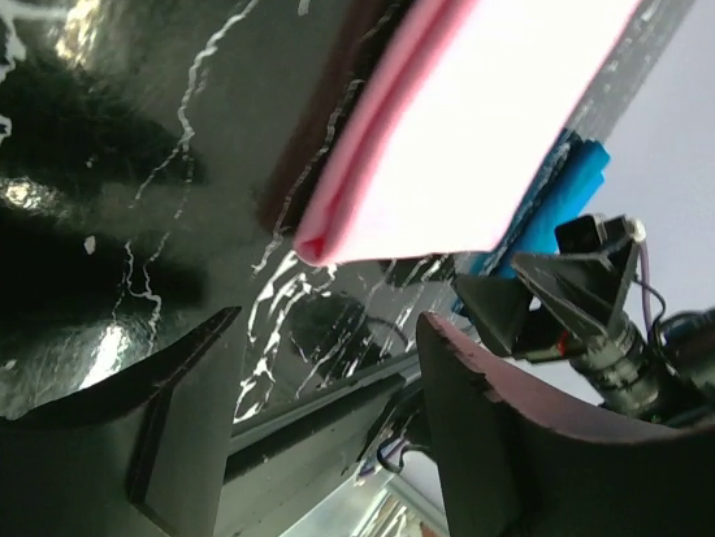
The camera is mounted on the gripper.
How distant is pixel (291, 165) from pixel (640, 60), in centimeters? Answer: About 55.0 centimeters.
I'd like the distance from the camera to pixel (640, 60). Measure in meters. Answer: About 0.547 meters.
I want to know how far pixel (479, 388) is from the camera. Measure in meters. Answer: About 0.093 meters.
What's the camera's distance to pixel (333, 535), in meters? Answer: About 0.652 meters.
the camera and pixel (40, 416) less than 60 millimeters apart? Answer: Nope.
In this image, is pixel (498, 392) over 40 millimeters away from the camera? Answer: Yep.
